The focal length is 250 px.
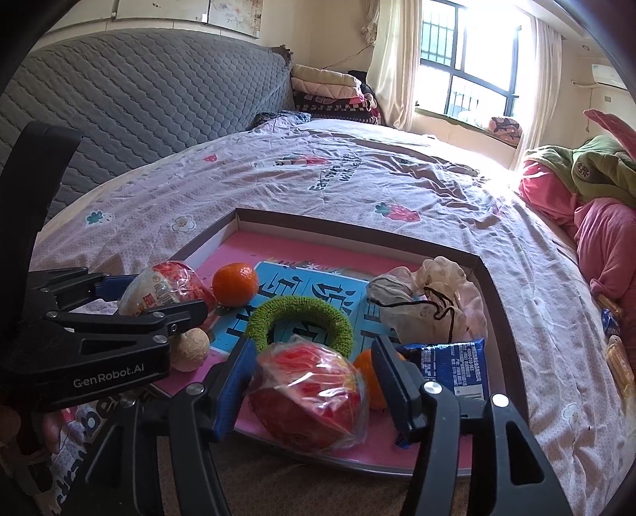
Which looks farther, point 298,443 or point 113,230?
point 113,230

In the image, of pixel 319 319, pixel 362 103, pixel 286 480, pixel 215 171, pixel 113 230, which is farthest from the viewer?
pixel 362 103

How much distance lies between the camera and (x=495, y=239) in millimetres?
332

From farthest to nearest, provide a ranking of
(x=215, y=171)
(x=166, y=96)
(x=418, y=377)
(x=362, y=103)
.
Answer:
(x=362, y=103) → (x=166, y=96) → (x=215, y=171) → (x=418, y=377)

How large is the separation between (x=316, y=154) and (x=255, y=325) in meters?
0.52

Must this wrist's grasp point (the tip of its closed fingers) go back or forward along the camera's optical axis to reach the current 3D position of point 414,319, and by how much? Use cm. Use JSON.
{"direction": "forward", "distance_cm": 3.7}

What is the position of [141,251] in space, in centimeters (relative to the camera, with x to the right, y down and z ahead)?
(-21.8, -3.3, 24.9)

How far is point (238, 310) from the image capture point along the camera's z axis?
19.9cm

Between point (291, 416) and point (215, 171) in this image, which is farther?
point (215, 171)

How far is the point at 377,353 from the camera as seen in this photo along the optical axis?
103 mm

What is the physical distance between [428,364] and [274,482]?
0.11m

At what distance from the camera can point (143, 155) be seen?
56.4 centimetres

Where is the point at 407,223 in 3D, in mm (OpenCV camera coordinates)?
(137, -81, 341)

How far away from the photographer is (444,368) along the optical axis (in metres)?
0.12

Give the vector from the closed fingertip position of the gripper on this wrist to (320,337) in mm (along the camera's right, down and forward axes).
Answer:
(3, 9, 50)

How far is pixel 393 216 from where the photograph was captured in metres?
0.35

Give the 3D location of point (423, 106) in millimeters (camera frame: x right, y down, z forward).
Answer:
(1254, -1996, 2115)

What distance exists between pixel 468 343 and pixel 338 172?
0.43m

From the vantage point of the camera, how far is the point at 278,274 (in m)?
0.24

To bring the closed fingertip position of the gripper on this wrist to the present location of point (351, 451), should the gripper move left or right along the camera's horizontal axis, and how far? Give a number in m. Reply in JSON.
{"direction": "right", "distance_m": 0.020}

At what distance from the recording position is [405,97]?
182.6cm

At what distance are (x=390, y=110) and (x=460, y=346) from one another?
99.90 inches

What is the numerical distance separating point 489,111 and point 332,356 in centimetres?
379.6

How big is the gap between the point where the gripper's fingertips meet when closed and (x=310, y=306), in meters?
0.05

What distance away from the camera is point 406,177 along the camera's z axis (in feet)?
1.65

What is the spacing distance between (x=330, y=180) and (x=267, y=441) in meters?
0.43
